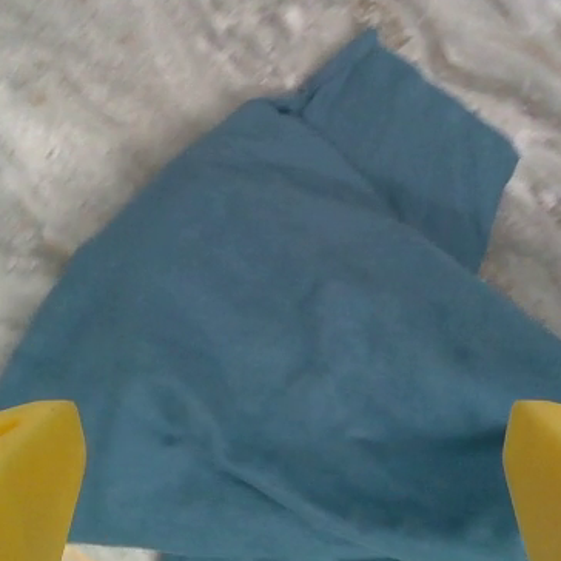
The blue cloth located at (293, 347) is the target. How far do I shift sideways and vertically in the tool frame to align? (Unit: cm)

0.1 to the right / 10.2 down

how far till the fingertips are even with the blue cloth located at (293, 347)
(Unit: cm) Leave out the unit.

15.0

